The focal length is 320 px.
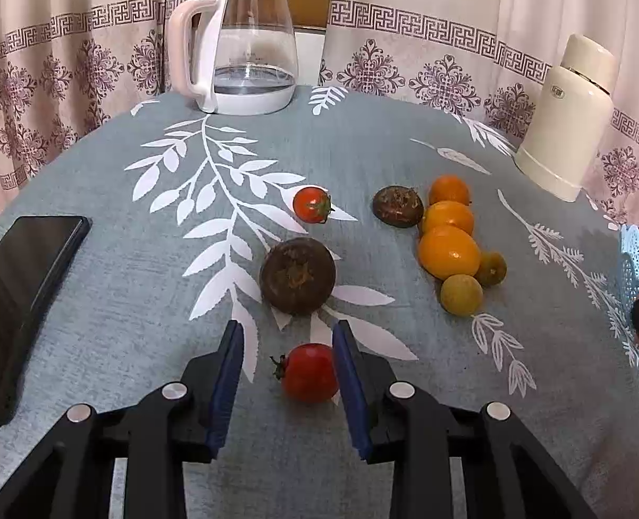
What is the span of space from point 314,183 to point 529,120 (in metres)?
0.590

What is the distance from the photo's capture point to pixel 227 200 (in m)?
0.242

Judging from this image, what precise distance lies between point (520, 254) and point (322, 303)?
0.650 feet

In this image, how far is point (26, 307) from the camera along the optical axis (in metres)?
0.128

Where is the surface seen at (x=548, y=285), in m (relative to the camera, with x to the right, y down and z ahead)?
(0.199, 0.024, 0.228)

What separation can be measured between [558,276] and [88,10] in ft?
2.816

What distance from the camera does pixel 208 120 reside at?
350mm

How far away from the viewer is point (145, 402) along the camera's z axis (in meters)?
0.067

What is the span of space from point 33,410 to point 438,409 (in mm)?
170

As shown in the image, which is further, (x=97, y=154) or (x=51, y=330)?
(x=97, y=154)

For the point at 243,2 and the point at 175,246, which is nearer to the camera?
the point at 175,246

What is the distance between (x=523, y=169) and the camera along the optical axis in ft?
1.345

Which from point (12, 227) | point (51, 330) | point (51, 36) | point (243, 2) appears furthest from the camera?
point (51, 36)

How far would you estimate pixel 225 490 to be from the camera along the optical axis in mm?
104

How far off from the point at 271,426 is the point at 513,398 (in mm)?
139

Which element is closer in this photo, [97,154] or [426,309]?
[426,309]

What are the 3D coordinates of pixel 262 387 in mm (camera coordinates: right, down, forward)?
(-26, 61, 143)

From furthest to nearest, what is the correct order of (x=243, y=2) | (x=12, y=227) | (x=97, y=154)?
1. (x=243, y=2)
2. (x=97, y=154)
3. (x=12, y=227)

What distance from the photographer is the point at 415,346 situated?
0.174 metres

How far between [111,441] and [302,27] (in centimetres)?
65.5

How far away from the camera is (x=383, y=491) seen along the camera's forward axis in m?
0.113

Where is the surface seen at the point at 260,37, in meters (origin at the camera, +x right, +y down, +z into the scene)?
(-0.069, -0.288, 0.344)

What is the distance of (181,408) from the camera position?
0.230 ft
